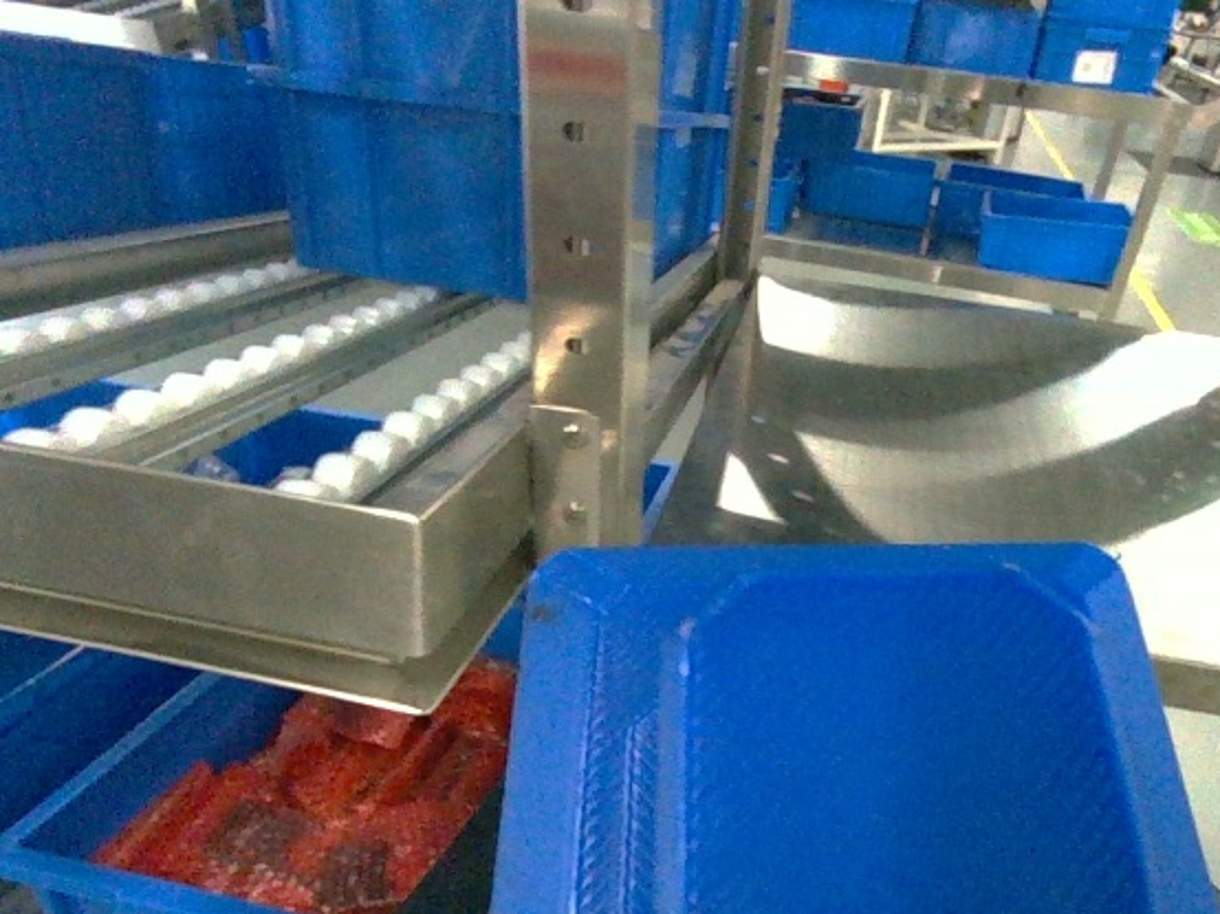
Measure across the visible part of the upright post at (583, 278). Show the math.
Physical size ≈ 5.9 cm
Edges: (530, 279), (651, 278)
Apparent size = √((651 - 530)² + (279 - 278)²) = 121 px
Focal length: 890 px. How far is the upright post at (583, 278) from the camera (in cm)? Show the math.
Depth = focal length · physical size / apparent size = 890 · 5.9 / 121 = 43.4 cm
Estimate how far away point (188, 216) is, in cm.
87.9
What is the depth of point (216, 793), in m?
0.774
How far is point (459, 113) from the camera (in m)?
0.736
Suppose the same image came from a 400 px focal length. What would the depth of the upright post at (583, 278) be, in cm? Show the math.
Depth = focal length · physical size / apparent size = 400 · 5.9 / 121 = 19.5 cm
